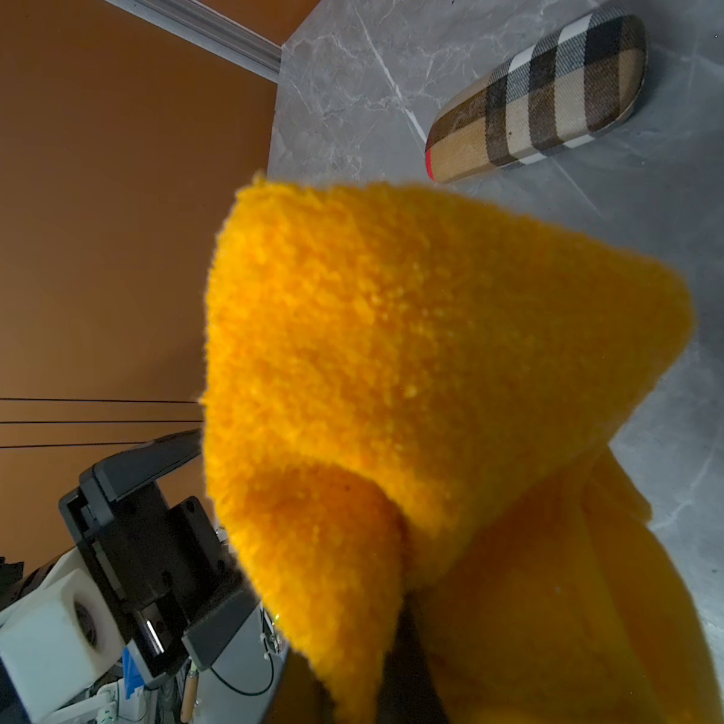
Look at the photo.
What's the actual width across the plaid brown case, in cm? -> Roughly 7 cm.
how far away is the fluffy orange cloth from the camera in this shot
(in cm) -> Roughly 6 cm.
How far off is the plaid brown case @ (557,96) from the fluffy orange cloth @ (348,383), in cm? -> Roughly 26 cm.
